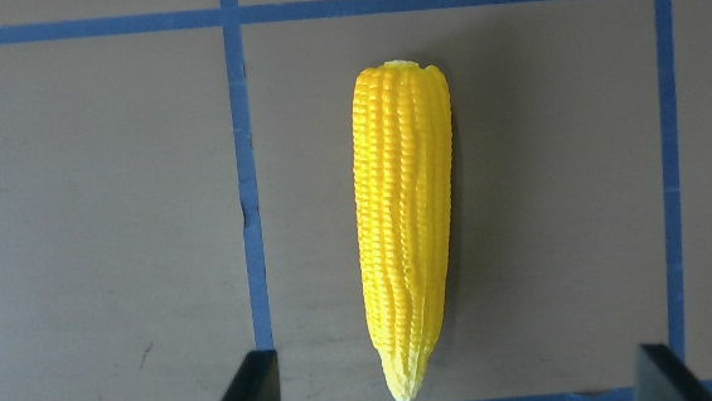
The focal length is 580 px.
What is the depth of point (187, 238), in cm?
33.4
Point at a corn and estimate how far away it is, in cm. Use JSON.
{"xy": [401, 105], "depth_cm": 28.7}
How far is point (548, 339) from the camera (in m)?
0.345
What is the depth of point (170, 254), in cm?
33.5
